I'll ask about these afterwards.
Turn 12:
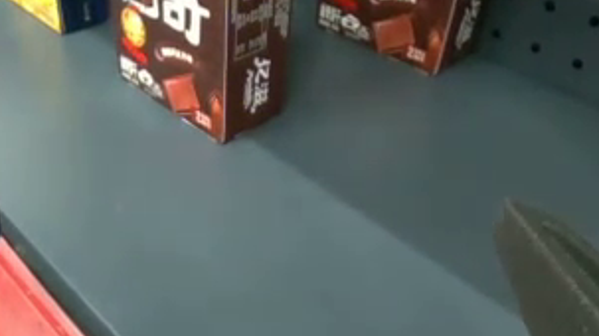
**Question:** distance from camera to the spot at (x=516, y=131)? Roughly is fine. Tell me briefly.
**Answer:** The camera is 368 millimetres from the spot at (x=516, y=131).

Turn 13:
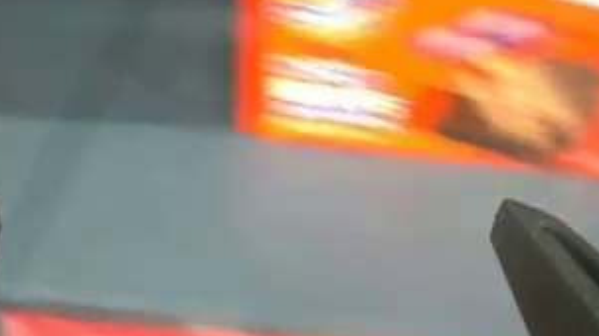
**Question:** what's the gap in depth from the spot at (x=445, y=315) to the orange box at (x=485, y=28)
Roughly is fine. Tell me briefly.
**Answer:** Around 55 millimetres deeper.

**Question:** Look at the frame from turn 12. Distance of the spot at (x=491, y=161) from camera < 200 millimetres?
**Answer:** no

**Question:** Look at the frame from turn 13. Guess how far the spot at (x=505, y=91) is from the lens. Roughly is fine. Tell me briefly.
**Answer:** 327 millimetres or so.

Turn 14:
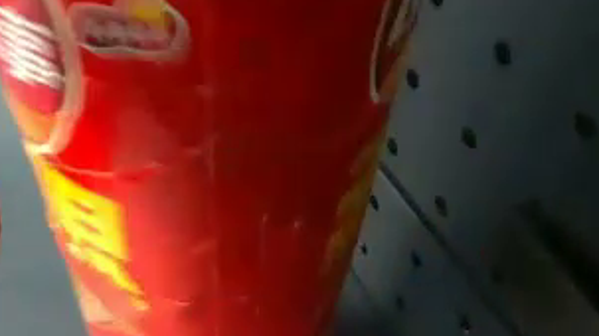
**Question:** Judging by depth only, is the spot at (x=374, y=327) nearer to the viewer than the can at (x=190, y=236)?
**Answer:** no

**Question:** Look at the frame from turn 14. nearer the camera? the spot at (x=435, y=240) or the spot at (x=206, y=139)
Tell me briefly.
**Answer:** the spot at (x=206, y=139)

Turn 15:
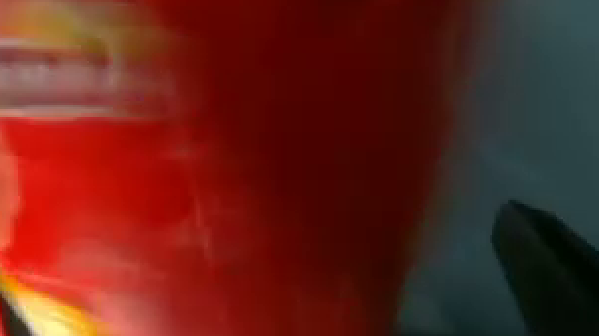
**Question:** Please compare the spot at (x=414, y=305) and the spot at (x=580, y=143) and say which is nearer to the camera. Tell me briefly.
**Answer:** It looks like the spot at (x=414, y=305) is nearer.

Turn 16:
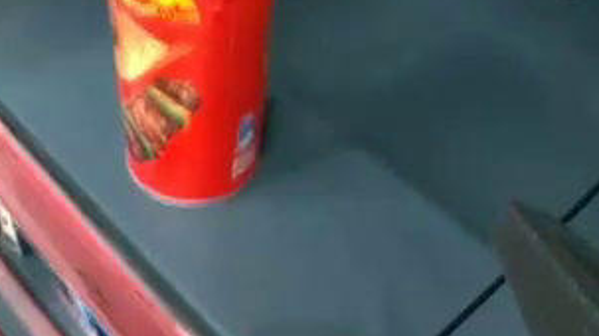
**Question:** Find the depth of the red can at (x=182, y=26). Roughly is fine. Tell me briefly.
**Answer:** Its depth is about 226 millimetres.

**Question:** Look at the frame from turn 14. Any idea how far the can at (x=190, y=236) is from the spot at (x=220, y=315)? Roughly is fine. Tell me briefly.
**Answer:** Best guess: 25 millimetres.

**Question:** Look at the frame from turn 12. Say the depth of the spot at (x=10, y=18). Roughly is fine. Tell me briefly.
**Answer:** It's roughly 429 millimetres from the lens.

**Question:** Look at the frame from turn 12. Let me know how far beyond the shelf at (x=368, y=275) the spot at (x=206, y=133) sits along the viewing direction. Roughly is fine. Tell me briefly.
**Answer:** Close to 68 millimetres.

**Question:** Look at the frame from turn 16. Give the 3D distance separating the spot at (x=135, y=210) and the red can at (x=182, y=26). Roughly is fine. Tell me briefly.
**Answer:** Roughly 111 millimetres in a straight line.

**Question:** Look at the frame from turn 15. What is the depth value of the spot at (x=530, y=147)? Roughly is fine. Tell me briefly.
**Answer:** 272 millimetres from the camera.

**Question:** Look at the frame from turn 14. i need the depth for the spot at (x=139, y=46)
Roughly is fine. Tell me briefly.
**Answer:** 79 millimetres from the camera.

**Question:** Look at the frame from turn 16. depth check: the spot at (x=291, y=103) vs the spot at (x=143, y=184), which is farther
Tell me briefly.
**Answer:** The spot at (x=291, y=103) sits farther back.

